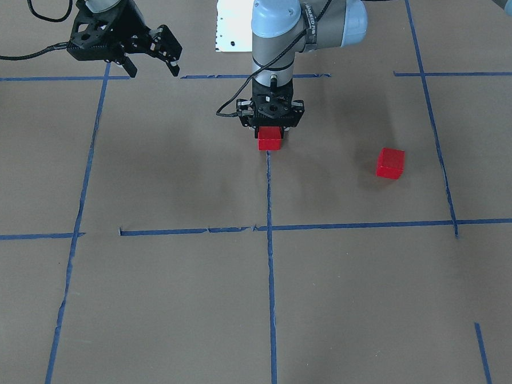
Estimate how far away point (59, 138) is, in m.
0.902
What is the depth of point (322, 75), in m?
1.009
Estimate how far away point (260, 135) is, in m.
0.862
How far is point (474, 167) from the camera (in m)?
0.920
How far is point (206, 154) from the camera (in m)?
0.899
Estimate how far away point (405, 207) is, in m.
0.870
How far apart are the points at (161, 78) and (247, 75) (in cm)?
21.3
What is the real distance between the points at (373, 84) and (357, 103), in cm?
7.7
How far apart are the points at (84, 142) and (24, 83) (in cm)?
24.2
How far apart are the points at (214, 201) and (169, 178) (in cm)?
11.8
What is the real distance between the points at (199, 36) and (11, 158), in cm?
52.8
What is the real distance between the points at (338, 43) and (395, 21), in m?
0.508
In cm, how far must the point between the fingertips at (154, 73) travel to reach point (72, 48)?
17.9
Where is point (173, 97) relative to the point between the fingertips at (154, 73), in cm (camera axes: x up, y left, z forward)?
-0.4, 2.6, 20.0
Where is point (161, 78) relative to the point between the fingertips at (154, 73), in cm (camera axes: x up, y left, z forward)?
4.6, 6.2, 21.5
